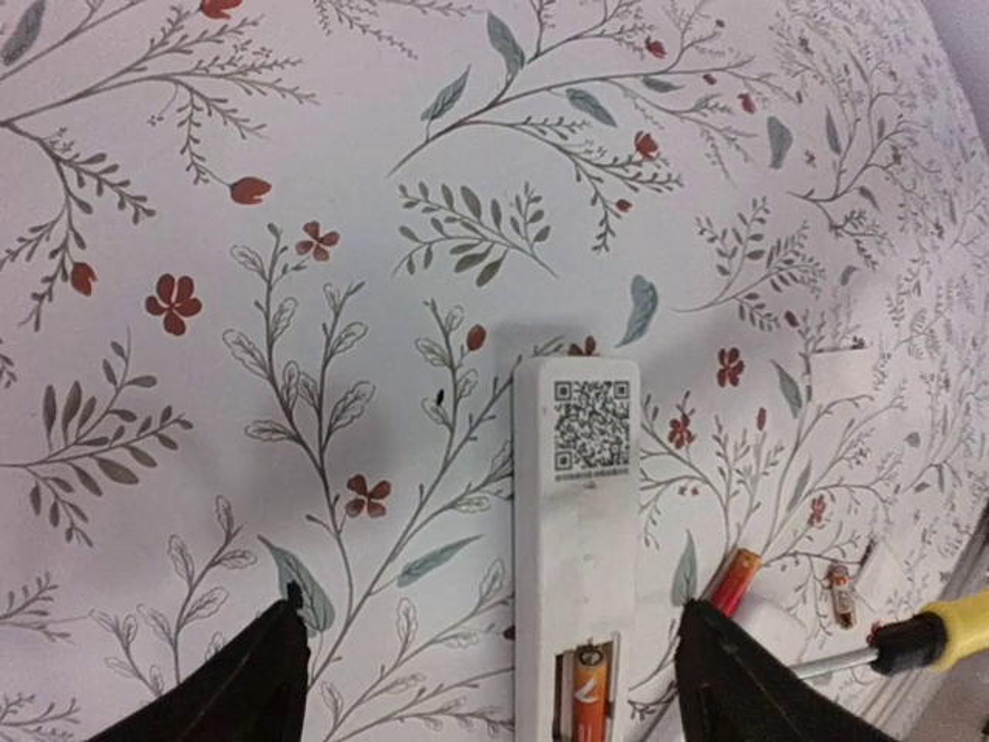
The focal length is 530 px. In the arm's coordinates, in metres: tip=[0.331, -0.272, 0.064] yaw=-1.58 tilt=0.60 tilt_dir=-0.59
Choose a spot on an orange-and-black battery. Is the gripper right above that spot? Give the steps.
Orange-and-black battery: pixel (592, 660)
Going straight down, the gripper lands at: (420, 545)
Offset right in the image ≈ 0.049 m
Offset up in the image ≈ -0.040 m
Image right, in the arm's axes = (cos(yaw), sin(yaw)) = (cos(-1.58), sin(-1.58)) = (-0.009, -1.000)
Image up, in the arm's axes = (-sin(yaw), cos(yaw)) = (1.000, -0.009)
Move = offset right × image right + offset up × image up = 0.049 × (-0.009, -1.000) + (-0.040) × (1.000, -0.009) = (-0.040, -0.049) m
Target = tip + move = (0.331, -0.272) + (-0.040, -0.049) = (0.291, -0.321) m
Length of the move = √((-0.040)² + (-0.049)²) = 0.063 m
Lined up (within 0.02 m)? 0.063 ≥ 0.02, so no
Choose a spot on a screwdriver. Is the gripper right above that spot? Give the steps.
Screwdriver: pixel (887, 656)
Going straight down, the gripper lands at: (420, 545)
Offset right in the image ≈ 0.084 m
Offset up in the image ≈ -0.017 m
Image right, in the arm's axes = (cos(yaw), sin(yaw)) = (cos(-1.58), sin(-1.58)) = (-0.009, -1.000)
Image up, in the arm's axes = (-sin(yaw), cos(yaw)) = (1.000, -0.009)
Move = offset right × image right + offset up × image up = 0.084 × (-0.009, -1.000) + (-0.017) × (1.000, -0.009) = (-0.018, -0.084) m
Target = tip + move = (0.331, -0.272) + (-0.018, -0.084) = (0.313, -0.356) m
Length of the move = √((-0.018)² + (-0.084)²) = 0.086 m
Lined up (within 0.02 m)? 0.086 ≥ 0.02, so no
